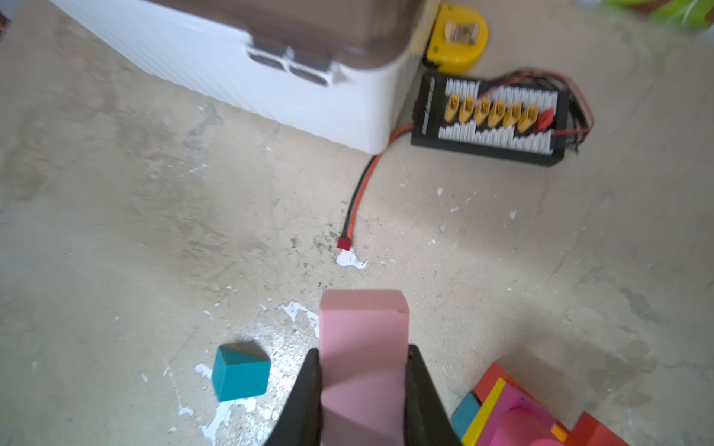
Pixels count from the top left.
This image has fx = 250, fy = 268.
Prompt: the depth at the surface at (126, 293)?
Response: Roughly 27.3 centimeters.

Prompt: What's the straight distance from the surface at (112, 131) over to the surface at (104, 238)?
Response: Roughly 12.2 centimeters.

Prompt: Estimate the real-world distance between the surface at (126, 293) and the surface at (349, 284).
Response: Roughly 24.6 centimeters.

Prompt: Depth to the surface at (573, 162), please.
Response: Roughly 24.4 centimeters.

